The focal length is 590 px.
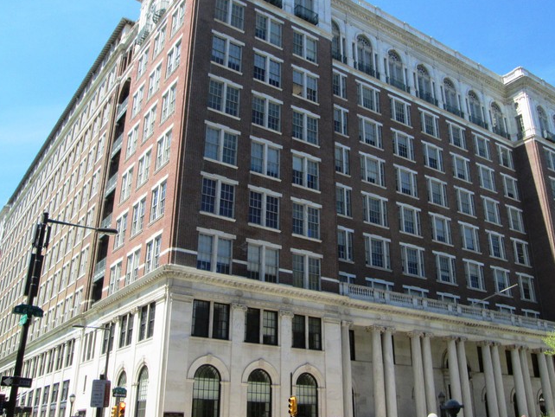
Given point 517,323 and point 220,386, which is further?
point 517,323

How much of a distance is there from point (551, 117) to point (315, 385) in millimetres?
53440

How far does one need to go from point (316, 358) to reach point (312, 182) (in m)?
13.8

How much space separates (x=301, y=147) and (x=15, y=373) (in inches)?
1187

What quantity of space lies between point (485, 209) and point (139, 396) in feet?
139

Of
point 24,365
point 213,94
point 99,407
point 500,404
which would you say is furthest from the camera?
point 24,365

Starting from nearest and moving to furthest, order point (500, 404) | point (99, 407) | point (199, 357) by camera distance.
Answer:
point (99, 407), point (199, 357), point (500, 404)

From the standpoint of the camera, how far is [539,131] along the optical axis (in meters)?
72.1

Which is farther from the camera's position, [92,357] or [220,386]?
[92,357]

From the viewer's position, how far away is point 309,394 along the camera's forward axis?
40815 mm

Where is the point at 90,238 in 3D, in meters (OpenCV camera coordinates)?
(-18.06, 2.87, 57.25)

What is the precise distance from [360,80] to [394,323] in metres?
25.1

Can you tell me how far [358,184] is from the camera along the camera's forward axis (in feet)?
176

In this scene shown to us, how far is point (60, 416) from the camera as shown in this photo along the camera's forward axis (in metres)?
53.6

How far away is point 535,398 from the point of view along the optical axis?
191ft

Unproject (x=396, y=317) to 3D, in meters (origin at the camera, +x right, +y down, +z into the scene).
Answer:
(9.85, 8.98, 48.55)

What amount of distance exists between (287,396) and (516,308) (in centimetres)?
3349

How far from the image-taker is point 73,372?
52.1 m

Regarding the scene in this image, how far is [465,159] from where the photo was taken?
6451cm

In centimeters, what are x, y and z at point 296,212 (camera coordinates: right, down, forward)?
(150, 29, 4514)

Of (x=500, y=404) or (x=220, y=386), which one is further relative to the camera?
(x=500, y=404)

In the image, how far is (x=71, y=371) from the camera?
5302cm

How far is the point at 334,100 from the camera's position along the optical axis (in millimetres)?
56013
